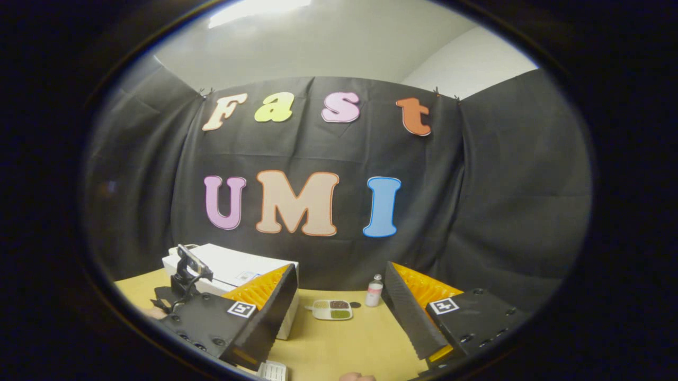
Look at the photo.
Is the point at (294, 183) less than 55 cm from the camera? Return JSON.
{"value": false}

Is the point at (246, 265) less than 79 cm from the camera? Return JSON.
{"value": true}

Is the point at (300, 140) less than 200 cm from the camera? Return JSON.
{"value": true}

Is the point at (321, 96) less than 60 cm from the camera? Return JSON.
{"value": false}

